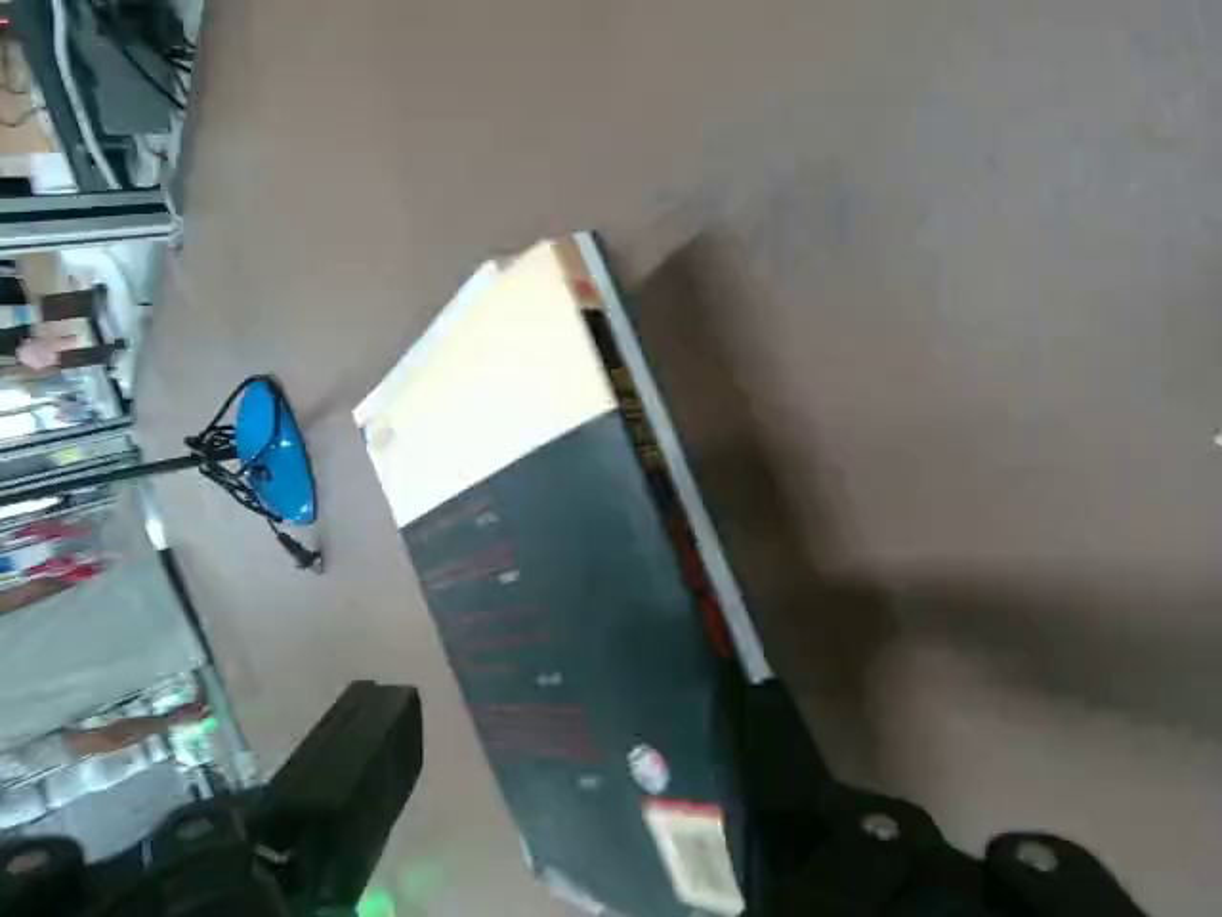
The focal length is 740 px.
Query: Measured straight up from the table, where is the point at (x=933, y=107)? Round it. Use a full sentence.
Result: The point at (x=933, y=107) is 0 cm above the table.
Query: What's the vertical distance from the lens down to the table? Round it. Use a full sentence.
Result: The lens's height over the table is 17 cm.
